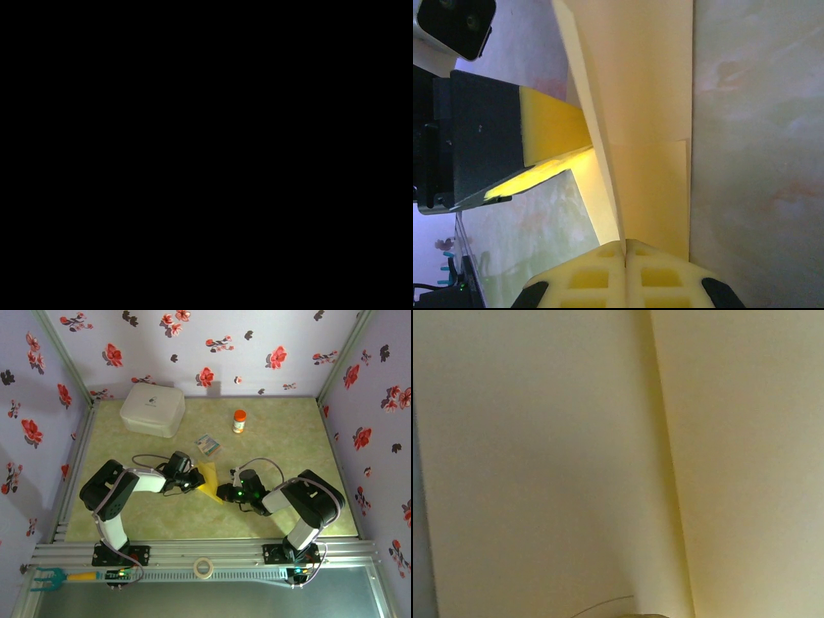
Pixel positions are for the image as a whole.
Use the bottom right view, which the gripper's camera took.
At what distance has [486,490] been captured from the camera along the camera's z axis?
0.201ft

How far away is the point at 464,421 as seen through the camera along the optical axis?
0.057m

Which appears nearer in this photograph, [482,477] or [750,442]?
[482,477]

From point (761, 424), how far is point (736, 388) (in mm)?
16

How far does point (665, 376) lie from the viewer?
0.085 m

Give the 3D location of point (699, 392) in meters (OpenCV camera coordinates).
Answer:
(0.019, -0.016, 0.092)

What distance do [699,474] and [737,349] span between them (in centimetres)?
3.3

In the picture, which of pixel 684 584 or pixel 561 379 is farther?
pixel 684 584

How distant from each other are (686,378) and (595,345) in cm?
2.6

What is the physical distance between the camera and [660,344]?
0.274 feet

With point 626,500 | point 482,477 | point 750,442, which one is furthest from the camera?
point 750,442

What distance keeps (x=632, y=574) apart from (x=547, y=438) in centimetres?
3.7

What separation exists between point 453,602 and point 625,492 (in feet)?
0.122

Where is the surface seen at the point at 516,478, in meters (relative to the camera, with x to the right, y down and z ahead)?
(-0.016, 0.002, 0.064)

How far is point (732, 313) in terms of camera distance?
96 millimetres

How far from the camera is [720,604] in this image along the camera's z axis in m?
0.112

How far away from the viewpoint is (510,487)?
0.209 ft

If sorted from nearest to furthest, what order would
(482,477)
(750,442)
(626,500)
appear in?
1. (482,477)
2. (626,500)
3. (750,442)

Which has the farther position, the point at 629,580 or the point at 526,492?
the point at 629,580

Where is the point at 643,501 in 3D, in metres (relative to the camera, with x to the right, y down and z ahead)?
(0.005, 0.008, 0.086)

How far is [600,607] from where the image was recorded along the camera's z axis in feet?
0.269

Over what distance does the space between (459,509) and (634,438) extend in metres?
0.037

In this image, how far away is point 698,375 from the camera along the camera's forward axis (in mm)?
91
